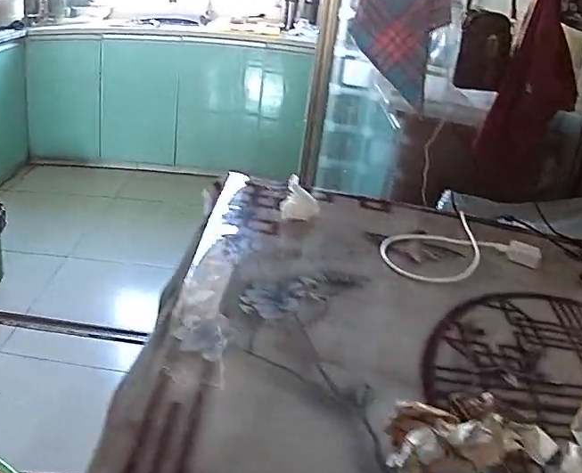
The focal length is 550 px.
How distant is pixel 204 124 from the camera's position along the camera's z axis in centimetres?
272.7

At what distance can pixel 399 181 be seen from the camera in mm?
1356

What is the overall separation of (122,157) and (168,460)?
2648 mm

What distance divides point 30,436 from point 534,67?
1.46 metres

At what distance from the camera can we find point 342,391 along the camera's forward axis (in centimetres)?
43.7

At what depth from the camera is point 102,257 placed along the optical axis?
201.1 cm

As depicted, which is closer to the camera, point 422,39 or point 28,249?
point 422,39

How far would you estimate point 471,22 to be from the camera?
111.0 cm

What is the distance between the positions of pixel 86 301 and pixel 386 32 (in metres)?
1.27

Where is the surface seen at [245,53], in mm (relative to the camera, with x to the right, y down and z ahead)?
(-204, -898, 2564)

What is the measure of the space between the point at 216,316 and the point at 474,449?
0.887 feet

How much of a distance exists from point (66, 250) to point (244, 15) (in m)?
1.66

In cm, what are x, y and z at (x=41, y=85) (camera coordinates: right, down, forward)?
(-127.6, -83.2, 260.4)

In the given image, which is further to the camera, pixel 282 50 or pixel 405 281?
pixel 282 50

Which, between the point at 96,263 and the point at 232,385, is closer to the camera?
the point at 232,385

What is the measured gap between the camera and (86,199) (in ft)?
8.10

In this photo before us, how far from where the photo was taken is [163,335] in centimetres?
47.2

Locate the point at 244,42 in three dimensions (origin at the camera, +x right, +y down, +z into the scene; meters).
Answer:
(-0.206, -0.946, 2.542)

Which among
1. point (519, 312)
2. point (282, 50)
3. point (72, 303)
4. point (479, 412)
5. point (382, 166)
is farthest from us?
point (282, 50)

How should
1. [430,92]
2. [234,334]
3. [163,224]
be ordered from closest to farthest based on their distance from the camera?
[234,334] < [430,92] < [163,224]

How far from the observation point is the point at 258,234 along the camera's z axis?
665 mm

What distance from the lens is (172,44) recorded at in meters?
2.54

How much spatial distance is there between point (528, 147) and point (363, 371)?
945 millimetres
